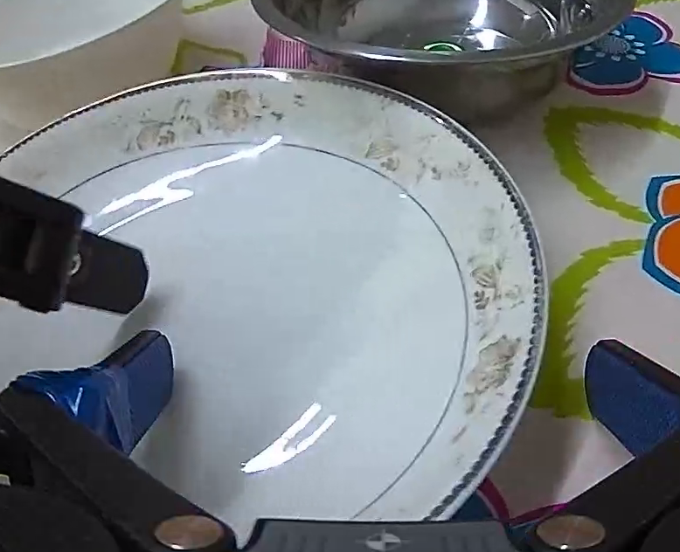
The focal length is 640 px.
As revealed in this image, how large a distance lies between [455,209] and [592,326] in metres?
0.048

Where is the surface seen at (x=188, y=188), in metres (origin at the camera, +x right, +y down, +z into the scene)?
(-0.049, -0.028, 0.208)

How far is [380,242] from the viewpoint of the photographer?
0.185 m

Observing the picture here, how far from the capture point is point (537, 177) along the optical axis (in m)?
0.206

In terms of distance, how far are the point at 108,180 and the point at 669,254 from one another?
17.9 centimetres

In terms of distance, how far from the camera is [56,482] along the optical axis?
0.073 metres

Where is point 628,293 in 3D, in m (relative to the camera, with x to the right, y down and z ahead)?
(0.080, 0.007, 0.170)

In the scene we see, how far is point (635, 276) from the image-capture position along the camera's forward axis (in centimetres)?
17.4

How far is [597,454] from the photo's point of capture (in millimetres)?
140

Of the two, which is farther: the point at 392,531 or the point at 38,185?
the point at 38,185

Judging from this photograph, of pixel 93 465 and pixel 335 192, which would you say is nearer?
pixel 93 465

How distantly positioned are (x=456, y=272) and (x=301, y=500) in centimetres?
6.9

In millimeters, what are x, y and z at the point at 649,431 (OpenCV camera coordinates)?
(53, 28, 102)

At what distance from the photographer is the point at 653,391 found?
100mm

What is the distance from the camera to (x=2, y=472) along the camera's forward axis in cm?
8.4

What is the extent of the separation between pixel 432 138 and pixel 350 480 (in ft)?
0.316

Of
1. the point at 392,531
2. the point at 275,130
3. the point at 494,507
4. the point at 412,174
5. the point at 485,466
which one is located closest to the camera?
the point at 392,531

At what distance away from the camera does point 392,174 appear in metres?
0.189

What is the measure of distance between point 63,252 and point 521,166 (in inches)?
5.92

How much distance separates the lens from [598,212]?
0.192 metres

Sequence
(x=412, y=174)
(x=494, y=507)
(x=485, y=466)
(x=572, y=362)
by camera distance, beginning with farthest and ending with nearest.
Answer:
(x=412, y=174)
(x=572, y=362)
(x=494, y=507)
(x=485, y=466)

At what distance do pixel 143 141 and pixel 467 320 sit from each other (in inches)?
4.90

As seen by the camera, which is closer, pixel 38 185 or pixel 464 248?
pixel 464 248
